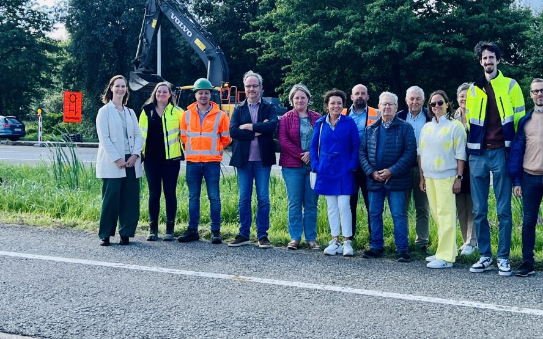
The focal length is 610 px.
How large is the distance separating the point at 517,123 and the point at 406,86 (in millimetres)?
23913

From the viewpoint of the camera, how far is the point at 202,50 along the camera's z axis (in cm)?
2089

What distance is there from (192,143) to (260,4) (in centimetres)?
3125

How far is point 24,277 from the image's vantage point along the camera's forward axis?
18.8ft

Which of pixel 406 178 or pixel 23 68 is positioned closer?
pixel 406 178

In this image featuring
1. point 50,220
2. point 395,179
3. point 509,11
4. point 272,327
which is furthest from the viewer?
point 509,11

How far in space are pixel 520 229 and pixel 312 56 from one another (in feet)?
77.8

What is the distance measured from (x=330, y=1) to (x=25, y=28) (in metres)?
25.6

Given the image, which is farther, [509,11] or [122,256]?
[509,11]

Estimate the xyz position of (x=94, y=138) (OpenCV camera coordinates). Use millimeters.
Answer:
(-9741, -1683, 33841)

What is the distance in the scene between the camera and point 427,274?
5.90 meters

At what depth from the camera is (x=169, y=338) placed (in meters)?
4.20

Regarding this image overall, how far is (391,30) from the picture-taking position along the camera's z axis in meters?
26.8

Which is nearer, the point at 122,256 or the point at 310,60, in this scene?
the point at 122,256

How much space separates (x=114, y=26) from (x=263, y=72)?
9380 millimetres

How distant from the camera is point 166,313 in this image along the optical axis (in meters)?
4.71

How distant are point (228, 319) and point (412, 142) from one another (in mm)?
3076

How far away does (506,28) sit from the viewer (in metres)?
27.0

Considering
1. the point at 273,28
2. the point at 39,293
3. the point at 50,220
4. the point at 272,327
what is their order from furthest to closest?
the point at 273,28 → the point at 50,220 → the point at 39,293 → the point at 272,327

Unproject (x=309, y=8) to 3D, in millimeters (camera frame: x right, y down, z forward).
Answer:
(1873, -8035, 30544)

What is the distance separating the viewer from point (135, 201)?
758 cm

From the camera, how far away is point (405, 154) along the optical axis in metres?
6.58

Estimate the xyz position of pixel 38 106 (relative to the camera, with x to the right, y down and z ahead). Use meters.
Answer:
(-21.87, -5.92, 57.79)
